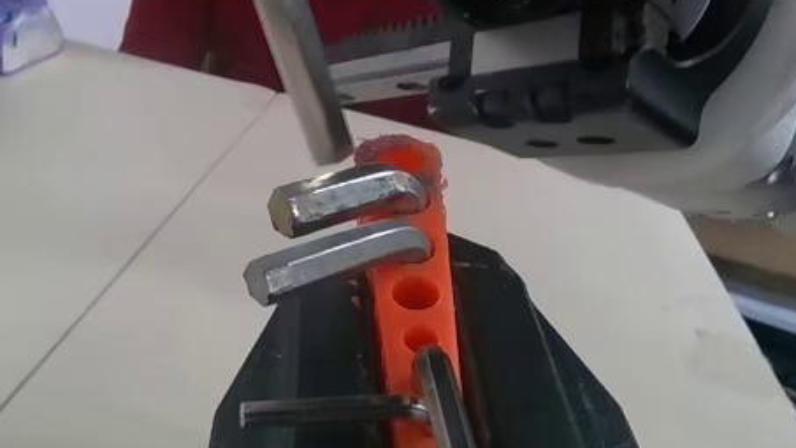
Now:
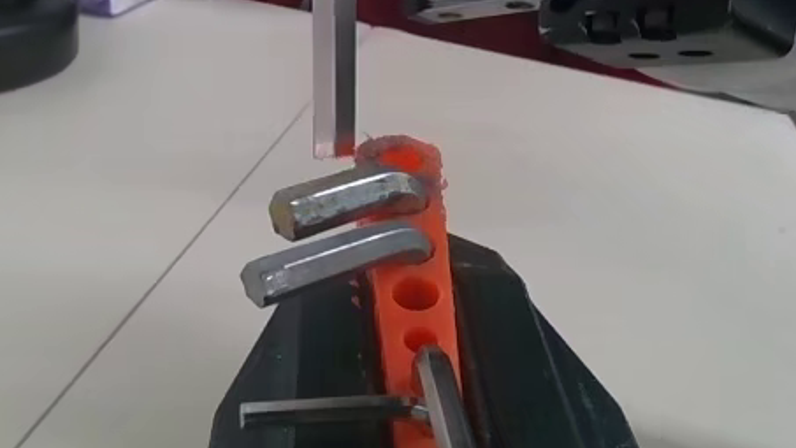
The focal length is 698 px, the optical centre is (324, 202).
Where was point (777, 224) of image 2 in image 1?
[659, 298]
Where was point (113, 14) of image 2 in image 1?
[5, 72]
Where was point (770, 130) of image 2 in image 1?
[650, 204]
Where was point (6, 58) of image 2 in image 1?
out of view
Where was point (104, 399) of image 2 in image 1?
out of view
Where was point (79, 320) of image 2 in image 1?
out of view
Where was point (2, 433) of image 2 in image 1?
out of view
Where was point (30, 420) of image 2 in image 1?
out of view
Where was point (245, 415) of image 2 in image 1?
on the gripper
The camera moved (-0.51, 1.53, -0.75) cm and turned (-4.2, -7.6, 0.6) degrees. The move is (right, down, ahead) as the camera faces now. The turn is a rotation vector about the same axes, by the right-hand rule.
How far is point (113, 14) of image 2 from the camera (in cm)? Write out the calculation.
In image 1: (5, 72)
Lens distortion: small
Corrected for the turn = (5, 72) rotated by (4.2, 7.6, -0.6) degrees = (106, 29)
Shift in y = 29 − 14 = 15 px
Pixels from centre = 29 − 202 = -173 px
Depth = (focal length × move down − pixels from centre × move ahead) / shift = (698 × 1.53 − (-173) × (-0.75)) / 15 = (1067.94 − 129.75) / 15 = 938.19 / 15 = 62.5 cm
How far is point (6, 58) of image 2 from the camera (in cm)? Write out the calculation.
In image 1: out of view, so can't triangulate
Depth by eye ≈ 46.7 cm
